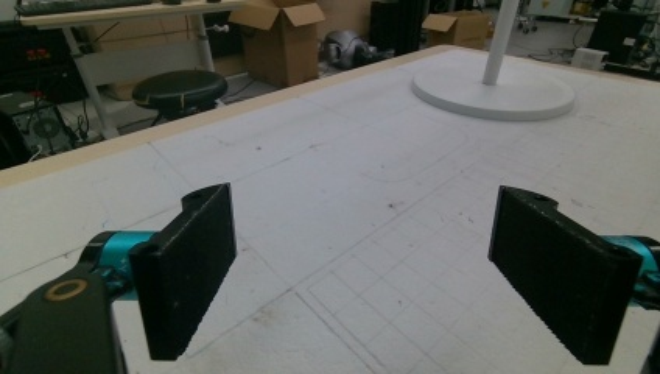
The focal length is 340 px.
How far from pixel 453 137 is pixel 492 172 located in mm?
70

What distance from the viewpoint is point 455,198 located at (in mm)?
274

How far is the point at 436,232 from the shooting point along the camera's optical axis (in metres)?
0.242

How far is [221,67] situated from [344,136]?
252.0cm

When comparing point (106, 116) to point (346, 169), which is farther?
point (106, 116)

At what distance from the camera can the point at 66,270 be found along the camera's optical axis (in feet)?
0.713

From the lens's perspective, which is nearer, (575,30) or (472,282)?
(472,282)

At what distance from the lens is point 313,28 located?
2257 millimetres

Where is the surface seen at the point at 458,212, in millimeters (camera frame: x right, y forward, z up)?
(98, 259, -20)

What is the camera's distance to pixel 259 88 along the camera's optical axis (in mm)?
2385

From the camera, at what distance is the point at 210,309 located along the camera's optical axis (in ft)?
0.631

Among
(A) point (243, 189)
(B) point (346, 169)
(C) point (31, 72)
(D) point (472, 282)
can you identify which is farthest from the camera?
(C) point (31, 72)

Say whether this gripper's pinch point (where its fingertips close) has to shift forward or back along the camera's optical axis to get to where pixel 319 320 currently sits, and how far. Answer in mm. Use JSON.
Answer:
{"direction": "forward", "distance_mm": 72}

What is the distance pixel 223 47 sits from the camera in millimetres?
2518

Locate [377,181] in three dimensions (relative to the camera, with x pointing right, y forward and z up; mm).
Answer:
(41, 296, 5)

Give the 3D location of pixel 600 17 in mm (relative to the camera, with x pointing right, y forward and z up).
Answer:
(2089, 2598, 1310)

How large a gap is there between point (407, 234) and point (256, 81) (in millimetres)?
2470

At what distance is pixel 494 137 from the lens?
359 millimetres

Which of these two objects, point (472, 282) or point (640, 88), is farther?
point (640, 88)

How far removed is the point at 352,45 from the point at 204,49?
1120mm

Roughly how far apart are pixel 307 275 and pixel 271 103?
29.8cm

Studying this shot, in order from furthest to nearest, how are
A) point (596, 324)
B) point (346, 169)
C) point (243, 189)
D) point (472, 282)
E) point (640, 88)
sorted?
point (640, 88) > point (346, 169) > point (243, 189) > point (472, 282) > point (596, 324)

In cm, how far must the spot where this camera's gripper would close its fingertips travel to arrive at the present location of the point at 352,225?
13.9

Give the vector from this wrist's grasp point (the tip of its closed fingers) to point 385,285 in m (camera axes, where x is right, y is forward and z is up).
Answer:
(0.024, 0.091, -0.052)

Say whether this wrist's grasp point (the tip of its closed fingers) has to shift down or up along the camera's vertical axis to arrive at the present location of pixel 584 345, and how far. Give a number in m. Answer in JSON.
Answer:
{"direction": "down", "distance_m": 0.025}

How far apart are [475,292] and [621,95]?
442mm

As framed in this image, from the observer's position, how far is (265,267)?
8.58 inches
